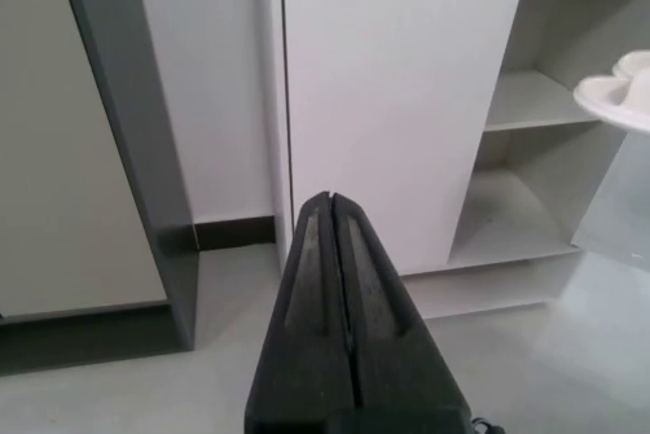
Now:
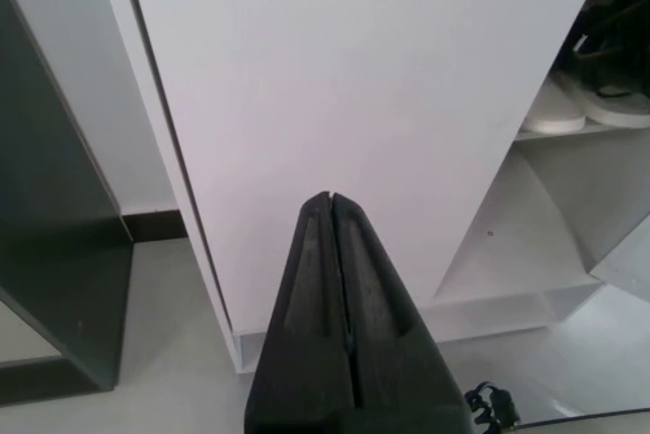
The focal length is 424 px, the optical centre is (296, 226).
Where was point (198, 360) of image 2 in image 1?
[259, 333]
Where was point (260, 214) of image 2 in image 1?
[329, 166]
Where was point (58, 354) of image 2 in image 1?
[164, 301]
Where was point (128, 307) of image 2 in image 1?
[198, 297]
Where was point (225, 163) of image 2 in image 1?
[313, 123]
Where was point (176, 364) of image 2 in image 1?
[242, 336]
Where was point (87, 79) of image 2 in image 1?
[190, 109]
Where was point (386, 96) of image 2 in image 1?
[409, 78]
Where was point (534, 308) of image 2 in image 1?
[534, 287]
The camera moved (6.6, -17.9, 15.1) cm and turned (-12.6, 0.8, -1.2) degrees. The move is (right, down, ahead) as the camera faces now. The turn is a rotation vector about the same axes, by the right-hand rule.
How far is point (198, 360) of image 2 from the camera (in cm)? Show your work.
In image 1: (259, 333)
Lens distortion: small
Without the rotation = (259, 333) rotated by (12.6, -0.8, 1.2) degrees = (253, 237)
Disparity in y = 237 − 360 = -123 px
Pixels from centre = 237 − 226 = 11 px
Depth = (focal length × move down − pixels from centre × move ahead) ÷ disparity = (424 × (-17.9) − 11 × 15.1) ÷ (-123) = (-7589.6 − 166.1) ÷ (-123) = -7755.7 ÷ (-123) = 63.1 cm
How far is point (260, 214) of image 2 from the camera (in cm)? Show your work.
In image 1: (329, 166)
Lens distortion: small
Without the rotation = (329, 166) rotated by (12.6, -0.8, 1.2) degrees = (327, 67)
Disparity in y = 67 − 214 = -147 px
Pixels from centre = 67 − 226 = -159 px
Depth = (focal length × move down − pixels from centre × move ahead) ÷ disparity = (424 × (-17.9) − (-159) × 15.1) ÷ (-147) = (-7589.6 − (-2400.9)) ÷ (-147) = -5188.7 ÷ (-147) = 35.3 cm
